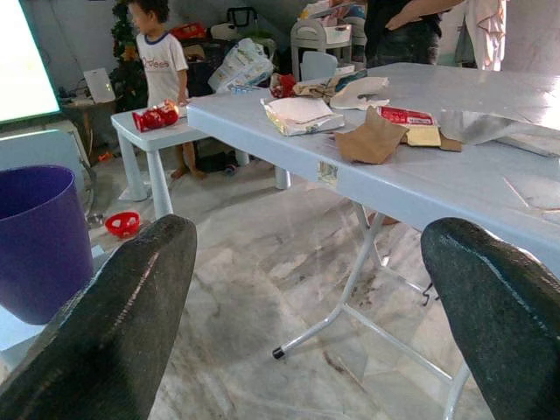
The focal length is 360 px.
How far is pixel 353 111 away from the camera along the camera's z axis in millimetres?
616

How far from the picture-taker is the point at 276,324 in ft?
3.820

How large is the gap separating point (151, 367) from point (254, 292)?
1252 millimetres

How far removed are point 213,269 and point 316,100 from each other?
941 millimetres

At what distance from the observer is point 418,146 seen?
0.455 m

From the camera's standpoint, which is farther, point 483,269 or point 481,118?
point 481,118

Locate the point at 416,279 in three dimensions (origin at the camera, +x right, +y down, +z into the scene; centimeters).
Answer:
(51.5, 27.2, 132.4)

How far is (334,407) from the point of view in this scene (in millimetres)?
925

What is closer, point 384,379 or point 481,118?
point 481,118

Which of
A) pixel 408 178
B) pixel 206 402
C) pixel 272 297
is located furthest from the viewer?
pixel 272 297

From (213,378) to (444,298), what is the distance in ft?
3.454

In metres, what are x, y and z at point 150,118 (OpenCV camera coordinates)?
(-0.527, -0.363, 1.457)

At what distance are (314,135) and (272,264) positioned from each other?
95.8 centimetres

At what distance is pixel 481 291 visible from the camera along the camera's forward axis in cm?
7.5

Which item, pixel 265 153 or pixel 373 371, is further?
pixel 373 371

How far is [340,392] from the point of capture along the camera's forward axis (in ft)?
3.144

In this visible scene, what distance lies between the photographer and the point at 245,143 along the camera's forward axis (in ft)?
1.913

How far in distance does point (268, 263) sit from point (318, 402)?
57.9 cm

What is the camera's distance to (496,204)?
332 mm

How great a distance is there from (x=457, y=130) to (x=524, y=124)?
75 millimetres

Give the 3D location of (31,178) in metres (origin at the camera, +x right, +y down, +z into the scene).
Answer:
(-0.614, -0.069, 0.878)

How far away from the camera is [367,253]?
99.1 cm

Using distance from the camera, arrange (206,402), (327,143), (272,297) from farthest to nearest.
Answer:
(272,297) > (206,402) > (327,143)
